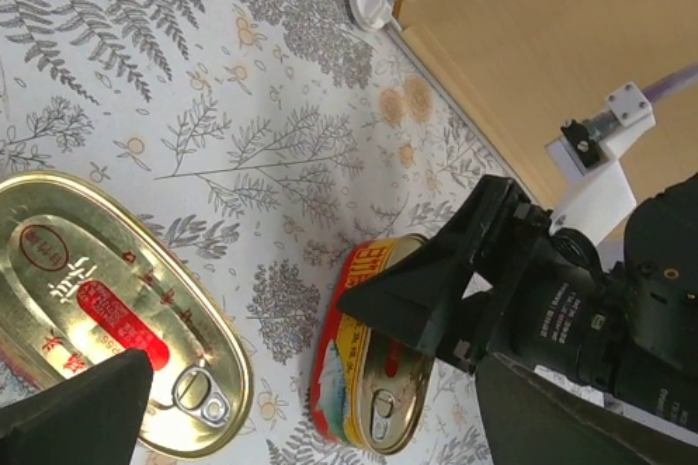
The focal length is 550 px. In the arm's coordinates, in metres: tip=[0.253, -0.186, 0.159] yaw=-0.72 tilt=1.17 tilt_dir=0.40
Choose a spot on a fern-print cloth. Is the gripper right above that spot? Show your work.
Fern-print cloth: at (207, 83)
Where the gripper would land: (84, 355)
Error right in the picture: about 0.060 m
Error up in the picture: about 0.153 m
Picture right, in the arm's axes = (cos(yaw), sin(yaw)) = (cos(-0.72), sin(-0.72)) = (0.752, -0.659)
Picture up, in the arm's axes = (-sin(yaw), cos(yaw)) = (0.659, 0.752)
Move = error right * picture right + error up * picture up = 0.060 * (0.752, -0.659) + 0.153 * (0.659, 0.752) = (0.146, 0.076) m
Goal = tip + move = (0.253, -0.186) + (0.146, 0.076) = (0.399, -0.110) m
Length of the move = sqrt(0.146^2 + 0.076^2) = 0.165 m
Lined up (within 0.02 m)? 0.165 >= 0.02, so no
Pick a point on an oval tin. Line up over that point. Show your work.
Oval tin: at (51, 269)
Where the gripper would land: (84, 355)
Error right in the picture: about -0.031 m
Error up in the picture: about 0.034 m
Picture right, in the arm's axes = (cos(yaw), sin(yaw)) = (cos(-0.72), sin(-0.72)) = (0.752, -0.659)
Picture up, in the arm's axes = (-sin(yaw), cos(yaw)) = (0.659, 0.752)
Move = error right * picture right + error up * picture up = -0.031 * (0.752, -0.659) + 0.034 * (0.659, 0.752) = (-0.001, 0.046) m
Goal = tip + move = (0.253, -0.186) + (-0.001, 0.046) = (0.252, -0.140) m
Length of the move = sqrt((-0.001)^2 + 0.046^2) = 0.046 m
Lined up to begin with (within 0.02 m)? 0.046 >= 0.02, so no
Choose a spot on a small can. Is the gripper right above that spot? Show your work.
Small can: at (368, 378)
Where the gripper would land: (84, 355)
Error right in the picture: about 0.155 m
Error up in the picture: about -0.014 m
Picture right, in the arm's axes = (cos(yaw), sin(yaw)) = (cos(-0.72), sin(-0.72)) = (0.752, -0.659)
Picture up, in the arm's axes = (-sin(yaw), cos(yaw)) = (0.659, 0.752)
Move = error right * picture right + error up * picture up = 0.155 * (0.752, -0.659) + (-0.014) * (0.659, 0.752) = (0.107, -0.113) m
Goal = tip + move = (0.253, -0.186) + (0.107, -0.113) = (0.360, -0.299) m
Length of the move = sqrt(0.107^2 + (-0.113)^2) = 0.156 m
Lined up (within 0.02 m)? 0.156 >= 0.02, so no
